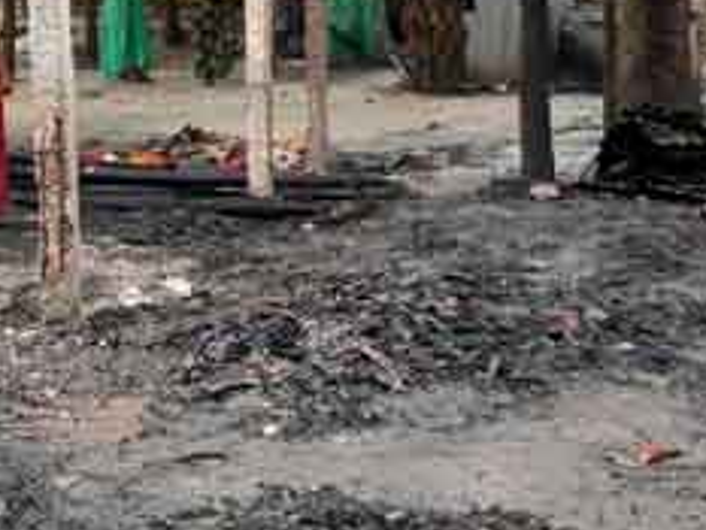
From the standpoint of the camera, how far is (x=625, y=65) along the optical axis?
480 inches

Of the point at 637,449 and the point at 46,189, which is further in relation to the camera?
the point at 46,189

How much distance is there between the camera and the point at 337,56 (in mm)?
20321

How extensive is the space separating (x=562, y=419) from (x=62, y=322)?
226 centimetres

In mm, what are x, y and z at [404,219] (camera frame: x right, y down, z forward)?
(263, -236, 9780)

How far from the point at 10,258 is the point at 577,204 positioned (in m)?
3.05

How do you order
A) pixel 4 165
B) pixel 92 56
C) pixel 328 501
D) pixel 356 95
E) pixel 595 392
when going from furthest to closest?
pixel 92 56, pixel 356 95, pixel 4 165, pixel 595 392, pixel 328 501

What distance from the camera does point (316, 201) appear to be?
413 inches

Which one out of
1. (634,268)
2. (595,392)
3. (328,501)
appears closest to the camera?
(328,501)

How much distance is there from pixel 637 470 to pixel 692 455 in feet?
0.87

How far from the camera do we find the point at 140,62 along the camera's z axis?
18912mm

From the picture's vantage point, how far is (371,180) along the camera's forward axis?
1122 cm

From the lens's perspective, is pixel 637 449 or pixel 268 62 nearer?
pixel 637 449

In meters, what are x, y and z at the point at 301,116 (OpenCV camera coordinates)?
(-0.43, -1.25, 15.84)

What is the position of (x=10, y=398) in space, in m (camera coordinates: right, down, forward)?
(-1.19, 0.46, 6.52)

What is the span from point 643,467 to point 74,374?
2.20 m

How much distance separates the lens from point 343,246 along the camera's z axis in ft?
30.2

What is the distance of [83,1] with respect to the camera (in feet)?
77.2

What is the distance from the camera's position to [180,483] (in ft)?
17.9

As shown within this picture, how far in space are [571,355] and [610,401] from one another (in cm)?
53

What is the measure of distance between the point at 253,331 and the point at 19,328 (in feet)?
3.56

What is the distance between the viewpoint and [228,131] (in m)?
14.6

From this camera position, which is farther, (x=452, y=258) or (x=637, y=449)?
(x=452, y=258)
